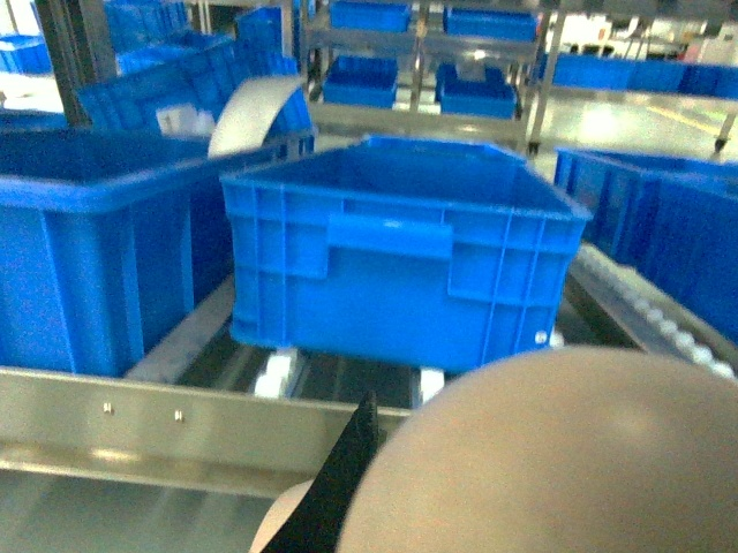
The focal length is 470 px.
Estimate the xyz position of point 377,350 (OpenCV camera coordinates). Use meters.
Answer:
(-0.002, 0.062, 0.444)

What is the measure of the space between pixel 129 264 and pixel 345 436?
1.050ft

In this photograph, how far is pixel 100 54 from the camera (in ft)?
3.406

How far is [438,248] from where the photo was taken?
37.5 centimetres

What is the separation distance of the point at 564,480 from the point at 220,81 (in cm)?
91.3

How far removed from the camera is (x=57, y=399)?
365 millimetres

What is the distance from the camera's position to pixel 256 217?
0.405 meters

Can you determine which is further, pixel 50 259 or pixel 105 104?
pixel 105 104

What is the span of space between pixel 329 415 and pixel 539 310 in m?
0.199

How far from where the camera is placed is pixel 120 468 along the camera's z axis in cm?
37.2

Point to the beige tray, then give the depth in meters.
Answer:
(554, 462), 0.066 meters

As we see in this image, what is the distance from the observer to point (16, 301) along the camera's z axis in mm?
354

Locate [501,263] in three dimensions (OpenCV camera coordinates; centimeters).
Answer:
(10.1, -2.0, 38.8)

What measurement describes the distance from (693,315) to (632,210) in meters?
0.233

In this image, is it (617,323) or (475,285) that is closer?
(475,285)

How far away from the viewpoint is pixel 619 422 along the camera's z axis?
69 mm

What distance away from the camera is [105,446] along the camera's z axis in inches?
14.81

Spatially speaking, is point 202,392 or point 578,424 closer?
point 578,424
